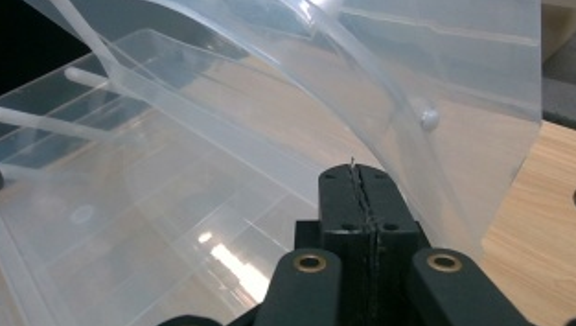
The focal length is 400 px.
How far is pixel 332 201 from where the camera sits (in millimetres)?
95

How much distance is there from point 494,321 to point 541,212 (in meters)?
0.339

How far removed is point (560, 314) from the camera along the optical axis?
26.7cm

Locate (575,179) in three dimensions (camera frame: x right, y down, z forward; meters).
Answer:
(0.268, 0.015, 0.352)

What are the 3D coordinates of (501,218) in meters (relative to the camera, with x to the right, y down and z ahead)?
(0.189, 0.049, 0.339)

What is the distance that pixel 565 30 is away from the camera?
1.562 metres

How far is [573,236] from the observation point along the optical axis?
1.016 ft

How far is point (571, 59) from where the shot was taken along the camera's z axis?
152.5cm

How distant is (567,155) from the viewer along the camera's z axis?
37.5 centimetres

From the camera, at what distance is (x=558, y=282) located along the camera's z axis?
28.4 cm

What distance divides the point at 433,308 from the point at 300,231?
0.126ft

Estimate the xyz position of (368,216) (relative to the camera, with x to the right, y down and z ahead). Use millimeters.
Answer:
(18, 12, 87)

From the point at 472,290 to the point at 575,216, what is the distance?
338 mm

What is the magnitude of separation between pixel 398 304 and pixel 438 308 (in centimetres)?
2.3

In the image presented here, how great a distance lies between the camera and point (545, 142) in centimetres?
39.4

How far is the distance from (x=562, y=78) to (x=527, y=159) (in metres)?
1.370

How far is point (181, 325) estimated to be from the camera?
6.2cm

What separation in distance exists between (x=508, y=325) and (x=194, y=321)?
47mm
